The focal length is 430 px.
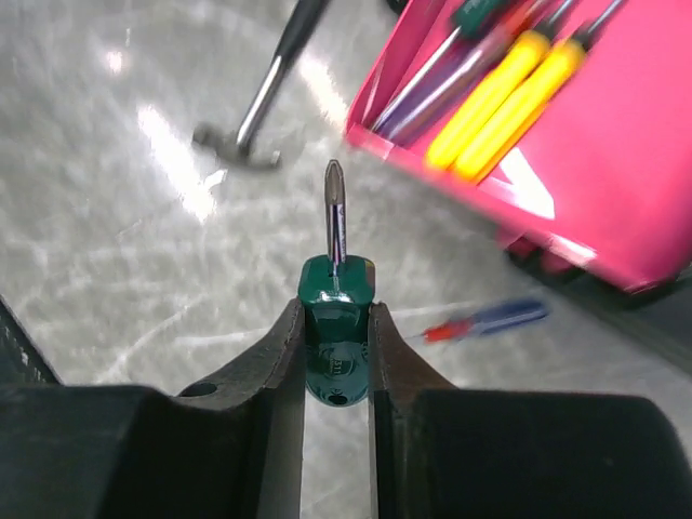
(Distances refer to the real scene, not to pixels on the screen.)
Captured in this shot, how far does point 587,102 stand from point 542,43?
0.127 feet

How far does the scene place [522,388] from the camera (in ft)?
1.20

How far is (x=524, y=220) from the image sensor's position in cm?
20.4

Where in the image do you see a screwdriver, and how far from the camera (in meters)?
(336, 283), 0.137 meters

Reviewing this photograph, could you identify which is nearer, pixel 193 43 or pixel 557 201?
pixel 557 201

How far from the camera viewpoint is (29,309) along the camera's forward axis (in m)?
0.35

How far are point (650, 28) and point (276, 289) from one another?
0.961 ft

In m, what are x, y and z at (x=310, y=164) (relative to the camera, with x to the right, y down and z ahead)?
(-0.035, -0.073, 0.339)

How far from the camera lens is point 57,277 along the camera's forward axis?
347mm

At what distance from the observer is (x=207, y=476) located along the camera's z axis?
0.182 feet

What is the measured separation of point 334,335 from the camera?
14.0 centimetres

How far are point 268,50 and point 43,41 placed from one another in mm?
171

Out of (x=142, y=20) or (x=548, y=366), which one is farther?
(x=548, y=366)

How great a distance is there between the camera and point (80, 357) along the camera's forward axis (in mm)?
357

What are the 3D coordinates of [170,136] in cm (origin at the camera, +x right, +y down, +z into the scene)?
(-14.5, -9.5, 33.3)

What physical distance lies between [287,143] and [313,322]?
231mm

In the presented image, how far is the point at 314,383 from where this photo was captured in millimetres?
147

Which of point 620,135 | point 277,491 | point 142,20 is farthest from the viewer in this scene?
point 142,20

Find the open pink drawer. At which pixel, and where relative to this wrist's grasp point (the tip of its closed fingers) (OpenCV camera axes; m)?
(606, 184), offset (0.136, -0.056, 0.069)
